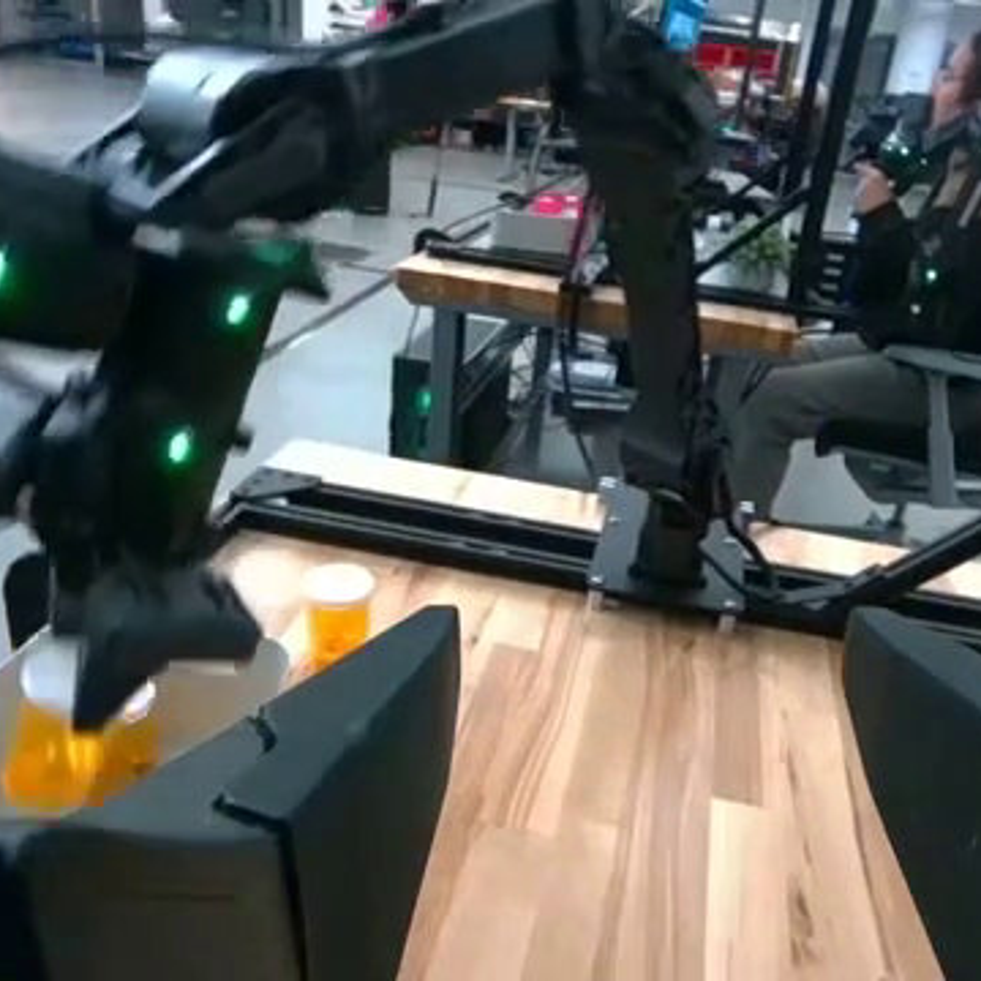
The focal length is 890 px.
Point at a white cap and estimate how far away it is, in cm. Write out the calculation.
Position in the image: (339, 584)
Edge pixels: (303, 585), (374, 585)
Size in the image = 374 − 303 = 71 px
Physical size ≈ 4.6 cm
Distance = focal length × physical size / size in the image = 890 × 4.6 / 71 = 57.7 cm
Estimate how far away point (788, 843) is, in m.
0.519
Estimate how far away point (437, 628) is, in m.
0.097
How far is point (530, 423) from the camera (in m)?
2.638
